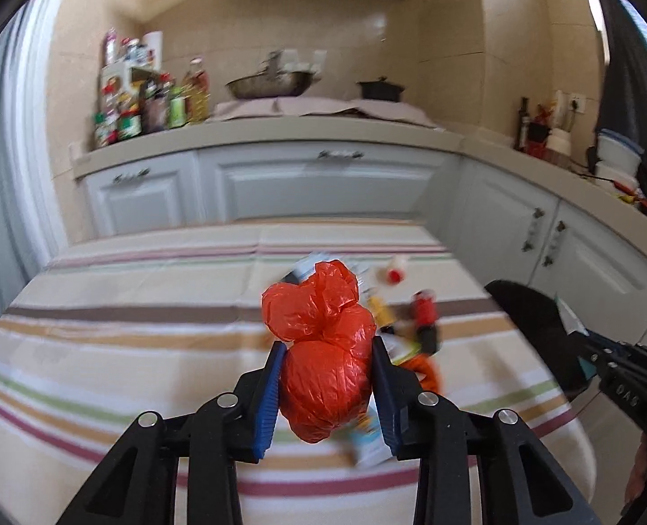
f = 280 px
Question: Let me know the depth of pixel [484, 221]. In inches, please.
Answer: Approximately 28.3 inches.

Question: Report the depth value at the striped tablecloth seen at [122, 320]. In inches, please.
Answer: Looks like 9.6 inches.

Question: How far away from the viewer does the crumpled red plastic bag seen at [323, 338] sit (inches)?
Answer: Looks like 4.3 inches.

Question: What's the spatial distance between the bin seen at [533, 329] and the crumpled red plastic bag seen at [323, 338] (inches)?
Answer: Somewhere around 21.9 inches.

